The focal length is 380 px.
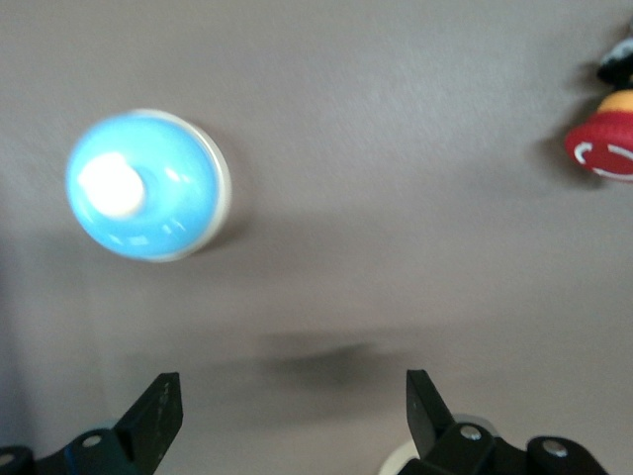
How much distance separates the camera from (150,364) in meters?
0.190

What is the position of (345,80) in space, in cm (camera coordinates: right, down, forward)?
(1.2, -7.0, 16.9)

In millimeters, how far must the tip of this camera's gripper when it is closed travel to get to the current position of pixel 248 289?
47

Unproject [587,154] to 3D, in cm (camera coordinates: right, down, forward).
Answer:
(11.2, -3.5, 15.9)

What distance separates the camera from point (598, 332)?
7.41 inches

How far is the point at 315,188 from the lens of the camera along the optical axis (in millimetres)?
177

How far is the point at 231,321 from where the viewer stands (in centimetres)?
18.7

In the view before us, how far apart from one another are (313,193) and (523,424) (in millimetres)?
160

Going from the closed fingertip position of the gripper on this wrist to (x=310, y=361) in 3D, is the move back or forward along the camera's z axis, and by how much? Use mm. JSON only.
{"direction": "forward", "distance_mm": 26}

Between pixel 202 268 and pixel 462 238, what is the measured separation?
0.124m

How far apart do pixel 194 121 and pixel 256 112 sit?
2.9 cm

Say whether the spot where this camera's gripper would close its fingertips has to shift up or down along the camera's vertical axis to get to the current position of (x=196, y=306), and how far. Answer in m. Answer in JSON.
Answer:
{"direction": "up", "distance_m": 0.027}

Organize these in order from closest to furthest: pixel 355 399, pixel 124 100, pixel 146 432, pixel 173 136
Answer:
pixel 146 432 → pixel 173 136 → pixel 124 100 → pixel 355 399

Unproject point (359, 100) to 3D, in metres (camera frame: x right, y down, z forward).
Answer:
(0.018, -0.062, 0.171)

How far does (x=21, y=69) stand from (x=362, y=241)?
0.171 m

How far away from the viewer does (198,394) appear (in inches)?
7.59

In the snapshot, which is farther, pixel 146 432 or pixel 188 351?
pixel 188 351

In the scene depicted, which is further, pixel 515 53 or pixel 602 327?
pixel 602 327

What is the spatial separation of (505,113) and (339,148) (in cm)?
7.7

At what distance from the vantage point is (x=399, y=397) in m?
0.193

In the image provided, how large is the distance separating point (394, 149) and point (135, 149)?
0.108 metres

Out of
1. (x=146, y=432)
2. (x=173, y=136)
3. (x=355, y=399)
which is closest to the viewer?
(x=146, y=432)

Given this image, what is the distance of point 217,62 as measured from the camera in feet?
0.554

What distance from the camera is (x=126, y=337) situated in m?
0.188

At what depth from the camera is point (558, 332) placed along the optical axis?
18.8 centimetres

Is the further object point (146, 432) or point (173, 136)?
point (173, 136)

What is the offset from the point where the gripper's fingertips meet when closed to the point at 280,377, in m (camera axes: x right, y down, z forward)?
(-0.008, 0.010, 0.028)
